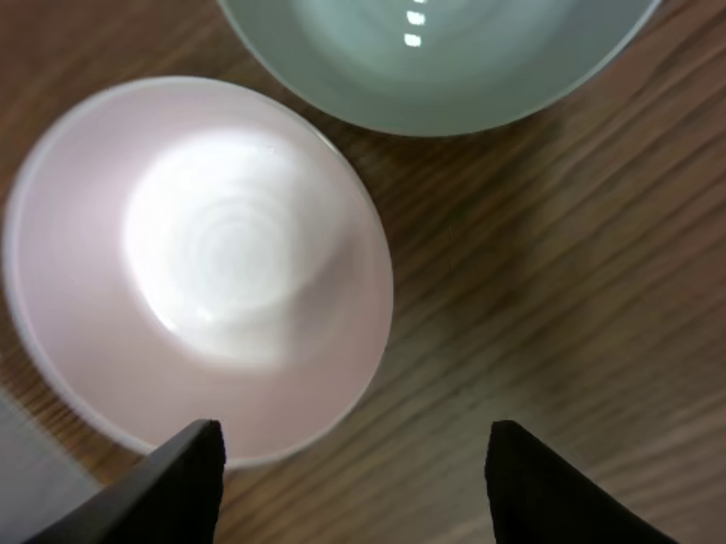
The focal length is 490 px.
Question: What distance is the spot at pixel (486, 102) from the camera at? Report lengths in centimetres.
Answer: 16.6 centimetres

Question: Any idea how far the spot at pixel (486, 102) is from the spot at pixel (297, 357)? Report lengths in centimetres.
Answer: 11.6 centimetres

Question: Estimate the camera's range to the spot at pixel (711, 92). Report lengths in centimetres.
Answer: 16.1 centimetres

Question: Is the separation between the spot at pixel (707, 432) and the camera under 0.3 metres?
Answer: yes

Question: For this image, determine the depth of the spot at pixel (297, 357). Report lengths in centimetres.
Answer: 19.2 centimetres

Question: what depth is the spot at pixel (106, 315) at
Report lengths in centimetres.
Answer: 17.1 centimetres

